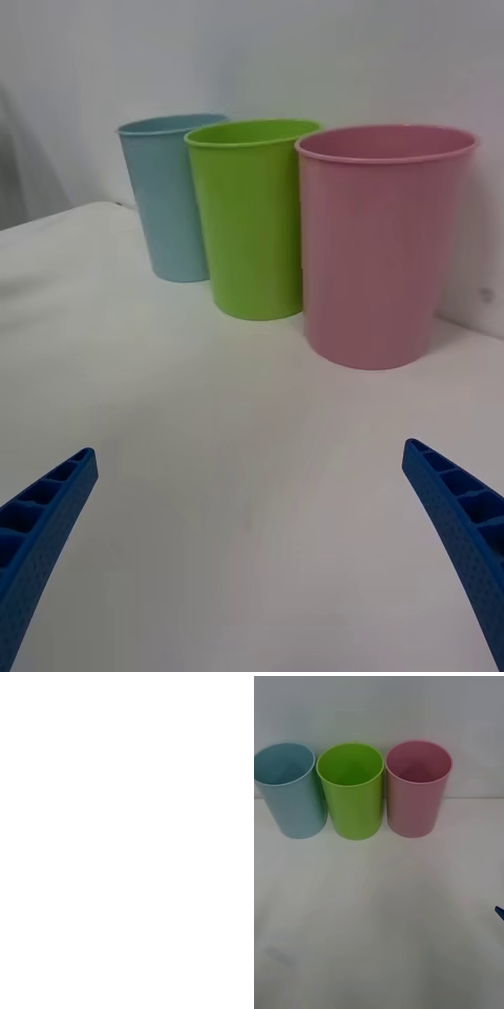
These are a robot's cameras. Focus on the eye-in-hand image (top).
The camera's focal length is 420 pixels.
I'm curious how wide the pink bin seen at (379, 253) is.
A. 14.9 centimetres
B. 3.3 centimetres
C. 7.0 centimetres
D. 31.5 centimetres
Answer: A
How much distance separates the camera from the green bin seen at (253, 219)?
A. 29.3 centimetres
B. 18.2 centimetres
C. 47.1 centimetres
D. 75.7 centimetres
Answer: C
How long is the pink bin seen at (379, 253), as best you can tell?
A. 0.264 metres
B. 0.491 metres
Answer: A
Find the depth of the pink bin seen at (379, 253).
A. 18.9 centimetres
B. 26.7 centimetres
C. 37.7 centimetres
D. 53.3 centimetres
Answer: C
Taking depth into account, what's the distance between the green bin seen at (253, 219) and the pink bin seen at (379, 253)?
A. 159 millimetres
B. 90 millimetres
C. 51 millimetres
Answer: A
